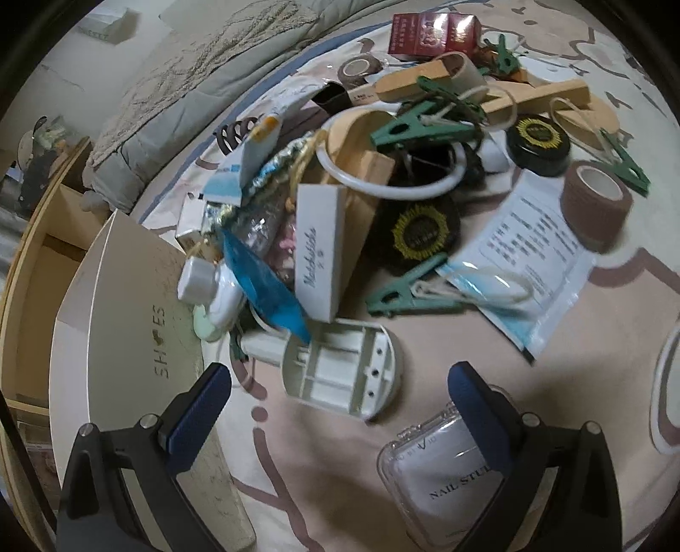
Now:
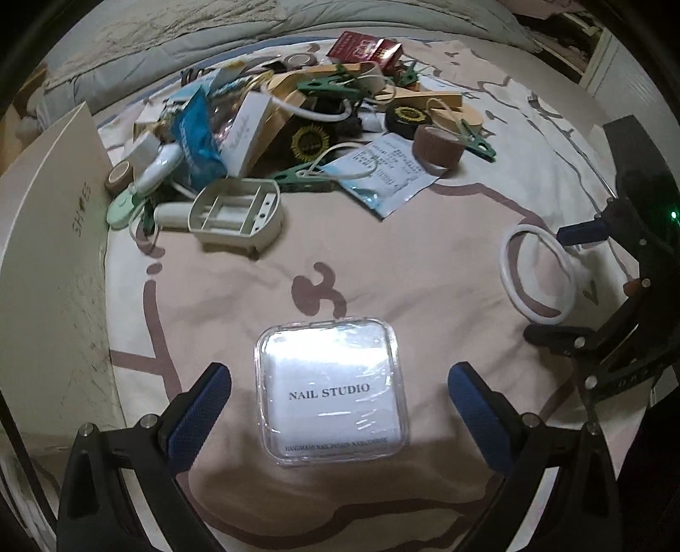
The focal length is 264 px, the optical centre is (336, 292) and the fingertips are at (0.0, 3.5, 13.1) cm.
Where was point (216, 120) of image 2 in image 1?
[272, 226]
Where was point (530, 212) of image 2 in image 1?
out of view
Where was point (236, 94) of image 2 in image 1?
[284, 178]
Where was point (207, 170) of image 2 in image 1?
[282, 321]
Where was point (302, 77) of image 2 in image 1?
[375, 117]
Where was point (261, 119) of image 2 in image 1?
[335, 230]
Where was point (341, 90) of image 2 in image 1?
[444, 130]
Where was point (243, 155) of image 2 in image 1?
[328, 292]
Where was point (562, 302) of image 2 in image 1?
out of view
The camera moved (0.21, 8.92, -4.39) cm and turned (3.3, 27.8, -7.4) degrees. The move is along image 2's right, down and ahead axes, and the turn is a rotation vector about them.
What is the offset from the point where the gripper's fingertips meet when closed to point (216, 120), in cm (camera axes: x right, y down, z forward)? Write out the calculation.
Same point in image 1: (272, 226)
Lens distortion: too large to triangulate
Estimated depth ≈ 14.7 cm
Right of the camera ≈ -8.7 cm
Down from the camera ≈ -12.5 cm
From the fingertips = (right, down, depth) - fingertips = (-8.7, -12.5, 14.7) - (0.0, 3.5, 13.1) = (-8.7, -16.0, 1.6) cm
Between the fingers? no
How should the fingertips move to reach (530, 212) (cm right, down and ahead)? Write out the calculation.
Same point in image 1: out of view, so can't triangulate
Estimated depth ≈ 16.8 cm
Right of the camera ≈ 16.2 cm
Down from the camera ≈ -6.7 cm
From the fingertips = (right, down, depth) - fingertips = (16.2, -6.7, 16.8) - (0.0, 3.5, 13.1) = (16.2, -10.2, 3.7) cm
Between the fingers? no
